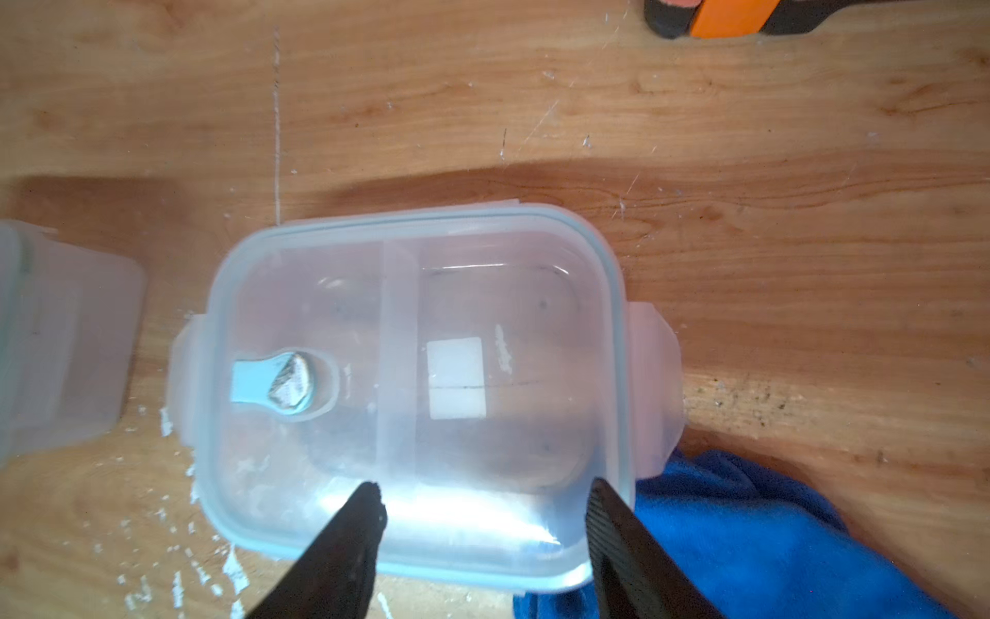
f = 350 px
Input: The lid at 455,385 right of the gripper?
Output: no
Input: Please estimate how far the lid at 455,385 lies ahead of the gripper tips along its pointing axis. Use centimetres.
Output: 10.6
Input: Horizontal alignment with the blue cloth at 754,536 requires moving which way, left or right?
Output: right
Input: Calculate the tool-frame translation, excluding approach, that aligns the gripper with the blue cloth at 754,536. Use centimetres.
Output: right 11.4, down 6.1
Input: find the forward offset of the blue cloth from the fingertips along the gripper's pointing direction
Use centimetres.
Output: 2.9
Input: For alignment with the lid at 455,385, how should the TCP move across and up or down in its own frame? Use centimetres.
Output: left 1.9, down 4.9
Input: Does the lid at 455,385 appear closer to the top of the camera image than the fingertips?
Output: yes
